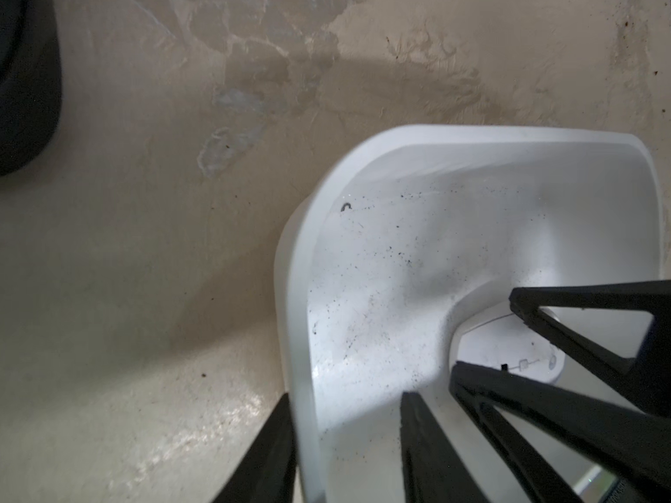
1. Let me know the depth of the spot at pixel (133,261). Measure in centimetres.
11.6
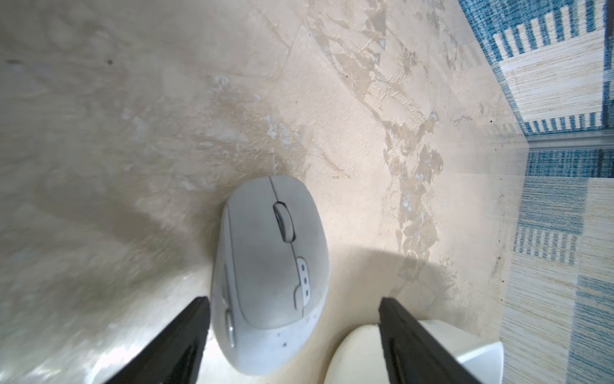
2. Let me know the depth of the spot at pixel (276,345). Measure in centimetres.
9.2
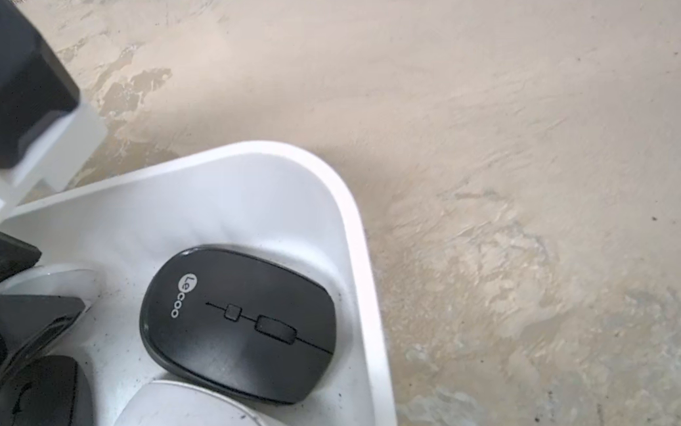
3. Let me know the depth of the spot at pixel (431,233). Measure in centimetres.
22.5
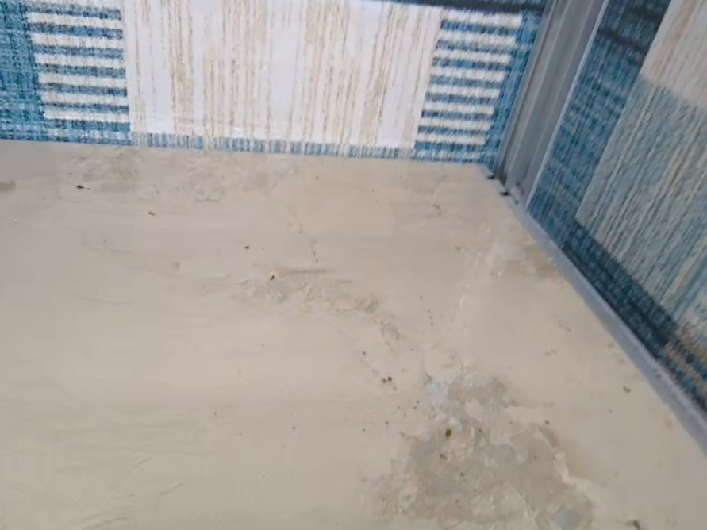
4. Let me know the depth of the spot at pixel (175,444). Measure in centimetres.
21.4
